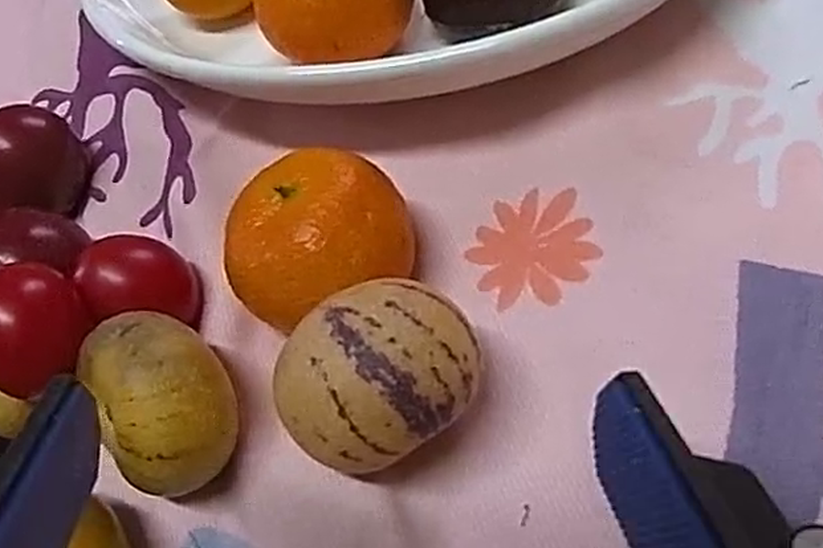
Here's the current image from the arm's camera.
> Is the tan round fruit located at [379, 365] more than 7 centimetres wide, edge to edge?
no
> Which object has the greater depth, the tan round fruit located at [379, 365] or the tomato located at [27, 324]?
tomato
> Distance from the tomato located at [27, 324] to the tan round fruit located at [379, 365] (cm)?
8.2
